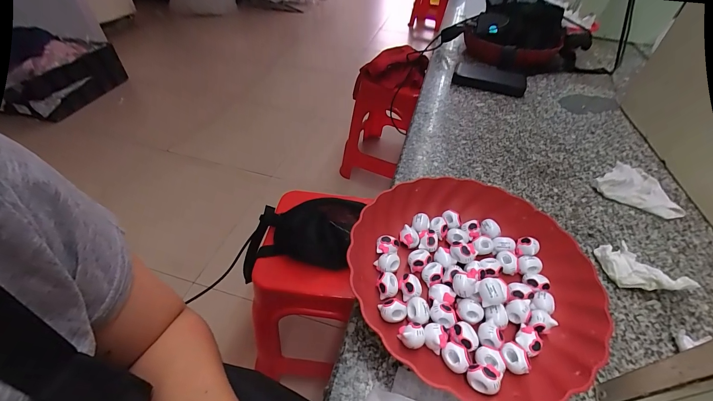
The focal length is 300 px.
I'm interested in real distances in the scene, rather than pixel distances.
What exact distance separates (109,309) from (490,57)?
98.8cm

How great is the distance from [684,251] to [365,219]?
43.3cm

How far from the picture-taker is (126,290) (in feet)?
0.76

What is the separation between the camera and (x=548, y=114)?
26.14 inches

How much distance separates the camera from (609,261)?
1.192 ft

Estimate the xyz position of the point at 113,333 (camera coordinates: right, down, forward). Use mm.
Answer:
(-180, 98, 225)

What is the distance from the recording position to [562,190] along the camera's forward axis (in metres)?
0.48

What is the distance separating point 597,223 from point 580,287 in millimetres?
178

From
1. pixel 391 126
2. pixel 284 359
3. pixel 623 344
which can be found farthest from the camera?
pixel 391 126

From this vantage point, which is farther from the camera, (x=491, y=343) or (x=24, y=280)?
(x=491, y=343)

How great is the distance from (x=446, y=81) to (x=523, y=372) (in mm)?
687

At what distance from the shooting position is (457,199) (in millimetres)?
409

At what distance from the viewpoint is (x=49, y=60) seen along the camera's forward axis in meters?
1.82

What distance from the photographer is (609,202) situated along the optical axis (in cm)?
46.3

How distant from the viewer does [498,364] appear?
0.873ft

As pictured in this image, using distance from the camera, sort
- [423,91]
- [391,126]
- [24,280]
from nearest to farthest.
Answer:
[24,280], [423,91], [391,126]

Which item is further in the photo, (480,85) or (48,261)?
(480,85)

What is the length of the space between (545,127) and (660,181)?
0.20m

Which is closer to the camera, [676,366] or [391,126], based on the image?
[676,366]

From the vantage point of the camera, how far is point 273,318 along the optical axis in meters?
0.67

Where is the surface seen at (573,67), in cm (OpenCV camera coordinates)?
(62.8, -38.6, 88.1)

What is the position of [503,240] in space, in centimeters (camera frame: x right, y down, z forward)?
(17.8, 4.9, 36.9)

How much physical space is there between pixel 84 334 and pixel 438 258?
311 millimetres
